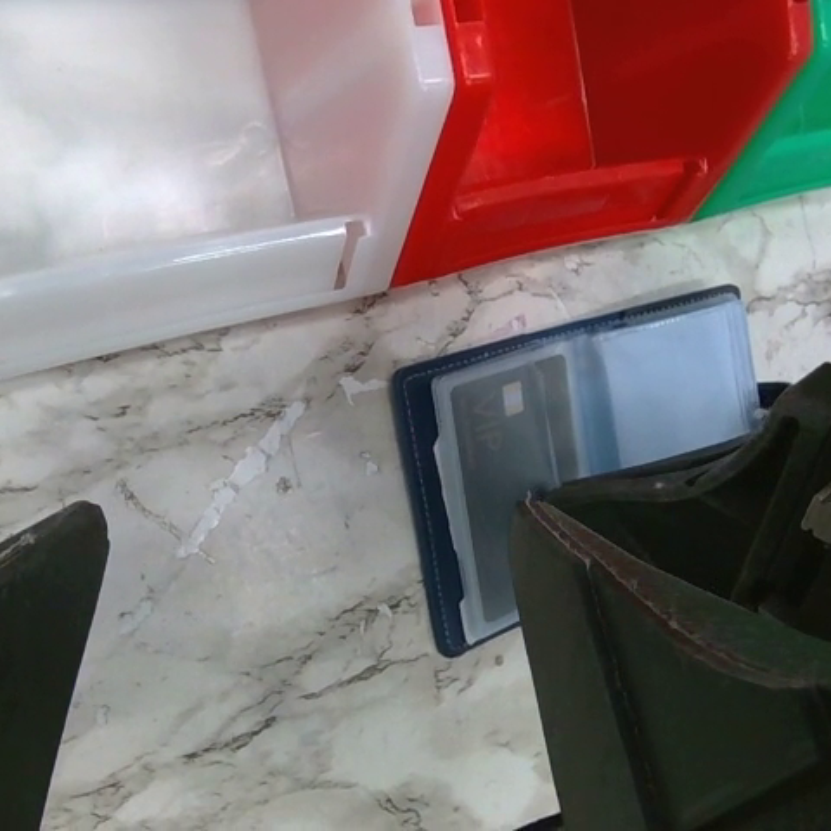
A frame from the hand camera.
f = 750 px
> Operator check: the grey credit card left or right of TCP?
Right.
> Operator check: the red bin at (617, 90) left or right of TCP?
Right.
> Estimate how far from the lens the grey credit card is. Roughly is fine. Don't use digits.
Two hundred fifty-seven millimetres.
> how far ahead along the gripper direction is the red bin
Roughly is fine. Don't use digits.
One hundred seventy-two millimetres.
